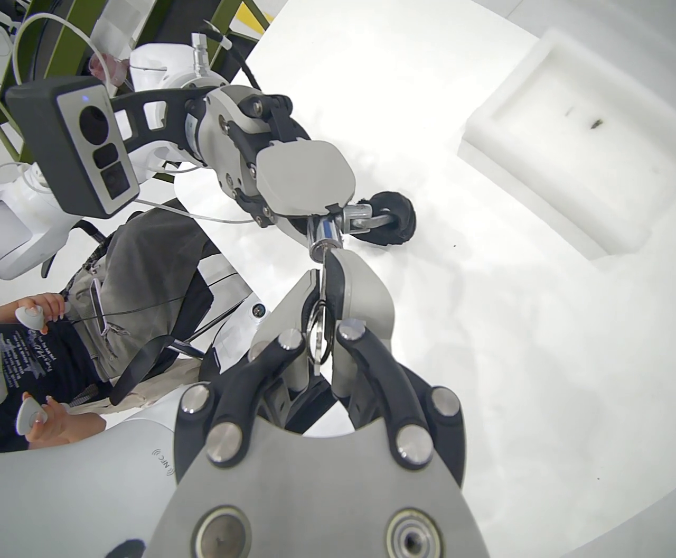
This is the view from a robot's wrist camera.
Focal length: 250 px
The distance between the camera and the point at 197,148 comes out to 0.194 metres.
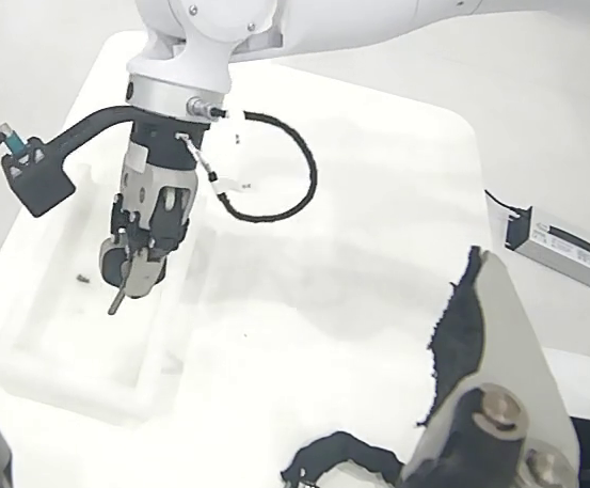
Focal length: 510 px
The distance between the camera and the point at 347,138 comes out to 0.772 metres.
